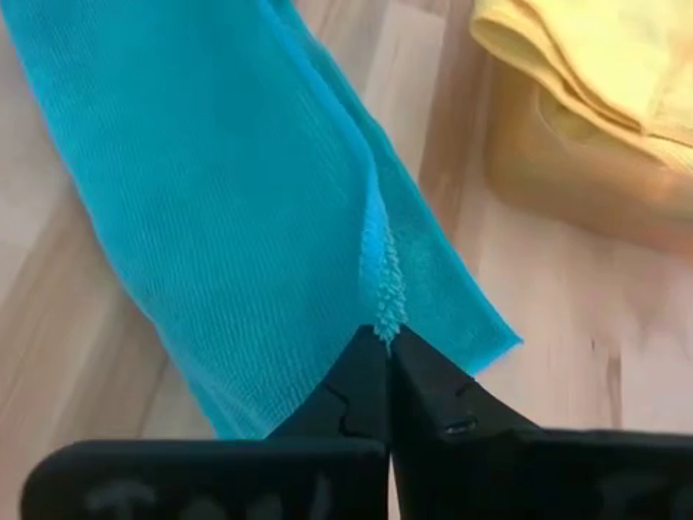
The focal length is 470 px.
depth of the orange tray at [589, 182]	25.2 centimeters
the point at [62, 247] depth	21.5 centimeters
the point at [133, 49] depth from viewpoint	23.8 centimeters
front-most of the point at [74, 299], the point at [672, 306]	the point at [74, 299]
camera range to the point at [67, 23]	24.5 centimeters
camera depth of the point at [308, 23]	30.1 centimeters
lens-to-point at [524, 184] distance	27.0 centimeters
Euclidean the point at [74, 299]–the orange tray at [589, 182]	26.3 centimeters
